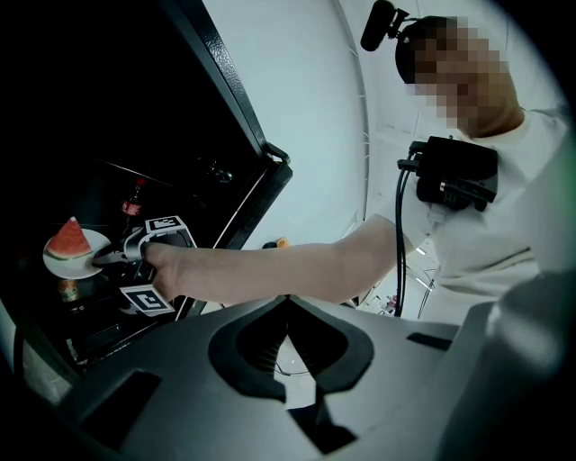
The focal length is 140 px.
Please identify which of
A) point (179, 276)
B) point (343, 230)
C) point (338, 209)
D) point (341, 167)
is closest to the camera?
point (179, 276)

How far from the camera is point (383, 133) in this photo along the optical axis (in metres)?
1.493

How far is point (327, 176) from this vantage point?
1.623m

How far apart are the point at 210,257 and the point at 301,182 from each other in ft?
4.342

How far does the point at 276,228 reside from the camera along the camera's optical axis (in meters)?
1.491

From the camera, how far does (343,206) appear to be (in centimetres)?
258.8

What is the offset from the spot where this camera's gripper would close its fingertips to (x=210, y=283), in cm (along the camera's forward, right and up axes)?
(4.4, -10.9, -1.6)

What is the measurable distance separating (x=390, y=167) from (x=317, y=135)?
1963 mm

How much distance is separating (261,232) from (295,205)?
0.493 meters

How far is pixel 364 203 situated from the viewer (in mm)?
3708

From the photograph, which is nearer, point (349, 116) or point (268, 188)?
point (268, 188)

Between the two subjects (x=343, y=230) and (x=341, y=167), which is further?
(x=343, y=230)

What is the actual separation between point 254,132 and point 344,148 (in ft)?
5.942

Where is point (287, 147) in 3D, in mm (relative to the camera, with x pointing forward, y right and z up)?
(1003, -8, 669)

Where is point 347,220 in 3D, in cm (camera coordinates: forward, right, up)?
(330.9, 151.7, 24.2)

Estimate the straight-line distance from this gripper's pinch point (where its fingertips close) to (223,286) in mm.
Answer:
104

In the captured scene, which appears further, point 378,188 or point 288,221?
point 378,188

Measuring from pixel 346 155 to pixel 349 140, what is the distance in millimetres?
202

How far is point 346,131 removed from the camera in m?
1.397

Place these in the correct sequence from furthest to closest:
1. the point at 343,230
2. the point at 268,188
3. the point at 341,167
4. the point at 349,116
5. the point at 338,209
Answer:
1. the point at 343,230
2. the point at 338,209
3. the point at 341,167
4. the point at 349,116
5. the point at 268,188

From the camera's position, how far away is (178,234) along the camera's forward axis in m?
0.189

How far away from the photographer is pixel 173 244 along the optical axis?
0.619 feet

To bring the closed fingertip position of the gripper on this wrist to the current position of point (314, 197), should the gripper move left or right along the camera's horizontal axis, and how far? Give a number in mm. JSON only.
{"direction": "right", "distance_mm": 326}

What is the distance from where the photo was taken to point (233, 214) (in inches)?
12.07

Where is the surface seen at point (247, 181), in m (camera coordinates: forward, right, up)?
(0.282, -0.089, 0.106)

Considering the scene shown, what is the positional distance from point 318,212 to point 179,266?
1954mm
